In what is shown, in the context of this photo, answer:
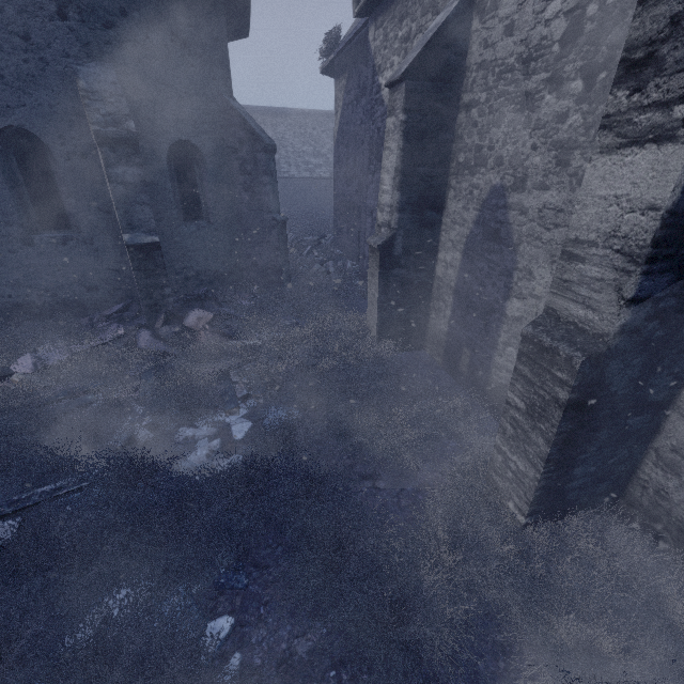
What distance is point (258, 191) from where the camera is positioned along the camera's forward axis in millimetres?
9289

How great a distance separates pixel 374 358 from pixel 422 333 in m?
1.55

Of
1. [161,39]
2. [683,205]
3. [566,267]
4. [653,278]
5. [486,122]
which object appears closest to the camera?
[683,205]

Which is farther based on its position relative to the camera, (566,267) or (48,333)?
(48,333)

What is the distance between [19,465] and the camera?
13.6ft

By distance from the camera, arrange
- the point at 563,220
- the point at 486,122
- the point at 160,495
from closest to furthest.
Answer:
the point at 160,495 < the point at 563,220 < the point at 486,122

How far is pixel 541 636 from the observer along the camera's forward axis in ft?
9.00

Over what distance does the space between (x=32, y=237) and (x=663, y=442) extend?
35.3 ft

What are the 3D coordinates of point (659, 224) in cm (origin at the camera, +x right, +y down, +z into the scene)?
(194, -72, 209)

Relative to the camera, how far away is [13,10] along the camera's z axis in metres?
5.77

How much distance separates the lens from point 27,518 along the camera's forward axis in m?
3.44

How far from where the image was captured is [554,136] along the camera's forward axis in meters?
3.90

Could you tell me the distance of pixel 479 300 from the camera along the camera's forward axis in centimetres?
549

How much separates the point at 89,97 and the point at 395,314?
6791 mm

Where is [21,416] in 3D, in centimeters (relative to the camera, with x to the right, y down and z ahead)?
(-452, 105, 483)

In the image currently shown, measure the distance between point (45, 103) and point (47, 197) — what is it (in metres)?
1.73

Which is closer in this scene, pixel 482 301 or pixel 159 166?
pixel 482 301

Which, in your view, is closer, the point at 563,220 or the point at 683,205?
the point at 683,205

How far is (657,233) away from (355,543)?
11.4ft

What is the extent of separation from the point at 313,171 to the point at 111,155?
29.6 m

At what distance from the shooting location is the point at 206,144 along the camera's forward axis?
8492mm

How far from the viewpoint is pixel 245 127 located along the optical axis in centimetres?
862

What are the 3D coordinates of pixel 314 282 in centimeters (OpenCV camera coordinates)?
(-84, -183, 1054)
